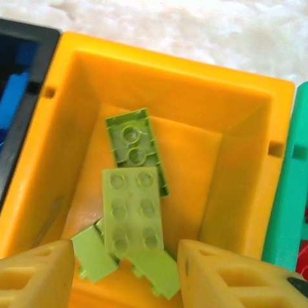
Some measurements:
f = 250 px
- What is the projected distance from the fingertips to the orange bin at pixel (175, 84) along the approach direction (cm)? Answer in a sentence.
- The gripper's remaining advance to be level with the orange bin at pixel (175, 84) is 6.8 centimetres.
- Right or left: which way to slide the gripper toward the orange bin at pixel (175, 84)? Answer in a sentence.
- With the gripper as reference, the orange bin at pixel (175, 84) sits to the right.
